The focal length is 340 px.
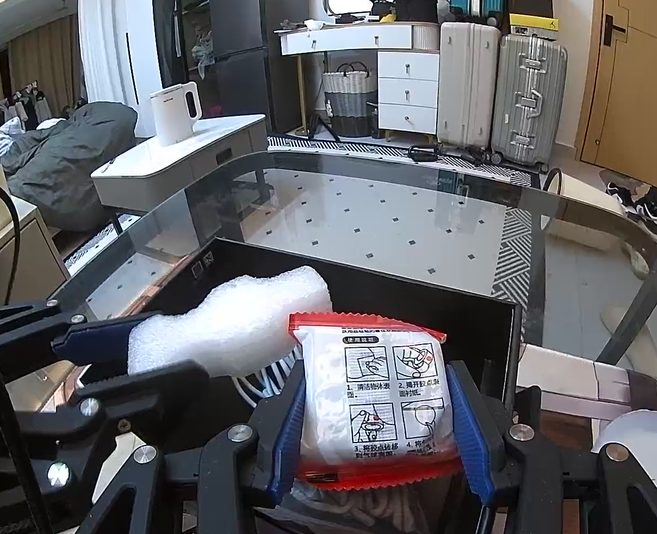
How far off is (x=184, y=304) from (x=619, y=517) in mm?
206

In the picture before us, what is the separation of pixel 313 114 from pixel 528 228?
7.242 ft

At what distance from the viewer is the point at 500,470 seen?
0.060 metres

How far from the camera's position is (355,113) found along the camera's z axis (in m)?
1.884

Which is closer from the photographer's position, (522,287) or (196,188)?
(522,287)

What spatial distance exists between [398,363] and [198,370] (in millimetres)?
73

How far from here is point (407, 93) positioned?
5.317 ft

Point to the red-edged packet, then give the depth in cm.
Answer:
(380, 396), 9.9 cm

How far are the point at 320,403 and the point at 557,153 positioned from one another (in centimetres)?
230.1

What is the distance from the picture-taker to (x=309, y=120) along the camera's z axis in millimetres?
2230

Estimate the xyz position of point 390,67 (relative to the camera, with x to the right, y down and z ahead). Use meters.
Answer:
(0.294, -1.095, 1.573)

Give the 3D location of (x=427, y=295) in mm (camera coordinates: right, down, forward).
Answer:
(45, 13, 147)

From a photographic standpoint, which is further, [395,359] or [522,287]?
[522,287]

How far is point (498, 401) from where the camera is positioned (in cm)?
8.6

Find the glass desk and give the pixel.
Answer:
[419, 216]

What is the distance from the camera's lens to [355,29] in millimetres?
1501

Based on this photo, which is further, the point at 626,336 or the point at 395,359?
the point at 626,336

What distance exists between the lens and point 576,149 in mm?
1626

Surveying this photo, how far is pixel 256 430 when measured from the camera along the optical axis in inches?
3.15
